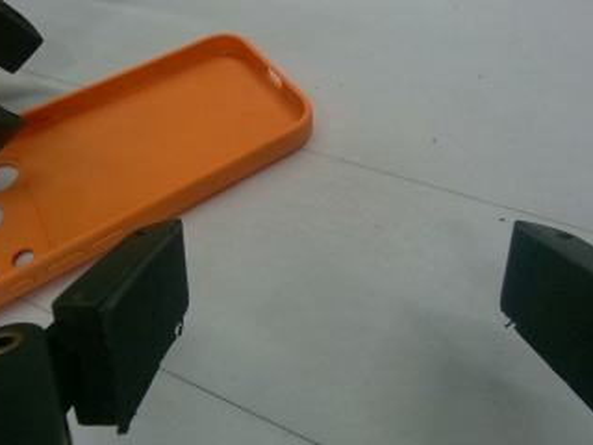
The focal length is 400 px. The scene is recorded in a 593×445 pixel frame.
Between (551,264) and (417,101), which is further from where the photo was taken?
(417,101)

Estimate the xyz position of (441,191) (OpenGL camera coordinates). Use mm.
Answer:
(53, 11, -146)

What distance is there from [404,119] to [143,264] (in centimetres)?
12.7

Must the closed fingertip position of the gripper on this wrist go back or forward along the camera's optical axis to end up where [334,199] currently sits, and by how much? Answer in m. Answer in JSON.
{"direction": "forward", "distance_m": 0.035}

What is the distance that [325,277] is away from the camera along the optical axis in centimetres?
13.1

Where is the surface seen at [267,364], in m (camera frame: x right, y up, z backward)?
(-0.008, -0.041, -0.118)

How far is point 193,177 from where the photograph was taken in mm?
154

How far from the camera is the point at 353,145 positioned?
0.160 meters

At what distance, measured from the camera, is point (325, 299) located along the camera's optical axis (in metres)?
0.127

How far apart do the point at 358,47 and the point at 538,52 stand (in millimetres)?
83

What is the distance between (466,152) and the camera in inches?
6.08

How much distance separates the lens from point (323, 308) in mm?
125

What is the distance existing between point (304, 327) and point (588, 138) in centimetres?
13.4

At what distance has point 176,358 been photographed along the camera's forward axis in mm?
120

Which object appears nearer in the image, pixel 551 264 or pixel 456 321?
pixel 551 264

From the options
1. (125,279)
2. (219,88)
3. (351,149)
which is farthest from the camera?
(219,88)

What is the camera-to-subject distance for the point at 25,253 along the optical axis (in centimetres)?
14.2

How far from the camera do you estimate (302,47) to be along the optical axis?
19.6 centimetres

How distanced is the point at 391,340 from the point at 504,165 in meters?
0.082

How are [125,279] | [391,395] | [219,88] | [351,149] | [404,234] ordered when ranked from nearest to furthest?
[125,279] < [391,395] < [404,234] < [351,149] < [219,88]

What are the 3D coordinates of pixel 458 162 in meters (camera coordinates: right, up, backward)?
(0.062, 0.023, -0.152)

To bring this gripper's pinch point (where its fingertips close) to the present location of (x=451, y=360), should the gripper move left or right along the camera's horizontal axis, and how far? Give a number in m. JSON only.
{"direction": "right", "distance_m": 0.033}

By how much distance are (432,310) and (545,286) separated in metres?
0.047

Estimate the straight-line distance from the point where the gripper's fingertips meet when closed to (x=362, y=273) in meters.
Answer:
0.023

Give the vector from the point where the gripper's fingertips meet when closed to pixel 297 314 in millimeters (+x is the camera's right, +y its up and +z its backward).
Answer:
(-11, -22, -13)

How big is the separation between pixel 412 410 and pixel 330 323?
33 millimetres

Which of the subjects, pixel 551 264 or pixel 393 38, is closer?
pixel 551 264
